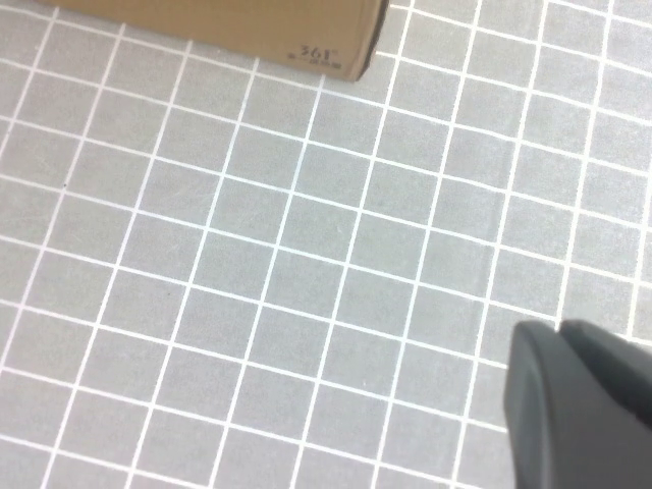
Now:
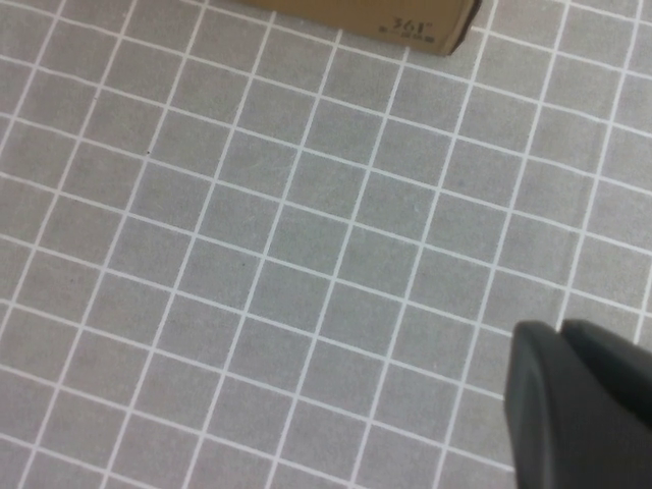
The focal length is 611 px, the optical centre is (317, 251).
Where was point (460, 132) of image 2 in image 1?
[378, 155]
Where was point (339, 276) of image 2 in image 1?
[266, 300]
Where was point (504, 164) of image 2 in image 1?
[421, 183]
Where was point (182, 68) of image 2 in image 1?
[98, 99]
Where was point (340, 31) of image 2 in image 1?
[257, 59]
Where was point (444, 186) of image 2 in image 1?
[365, 207]
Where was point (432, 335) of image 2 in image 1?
[360, 353]
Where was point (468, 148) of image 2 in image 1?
[386, 169]
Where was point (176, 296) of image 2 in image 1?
[99, 331]
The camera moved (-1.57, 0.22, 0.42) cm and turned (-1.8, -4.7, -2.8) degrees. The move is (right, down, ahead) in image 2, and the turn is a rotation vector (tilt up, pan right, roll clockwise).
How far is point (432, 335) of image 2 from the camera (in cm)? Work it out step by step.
Same point in image 1: (360, 353)
Lens distortion: small
With the camera's turn undone = (360, 353) rotated by (1.8, 4.7, 2.8) degrees = (406, 337)
Disparity in x = 406 - 432 = -26 px
Pixels from centre = 406 - 317 = 89 px
Depth = (focal length * move right - pixels from centre * move ahead) / disparity = (611 * (-1.57) - 89 * 0.42) / (-26) = (-959.27 - 37.38) / (-26) = -996.65 / (-26) = 38.3 cm
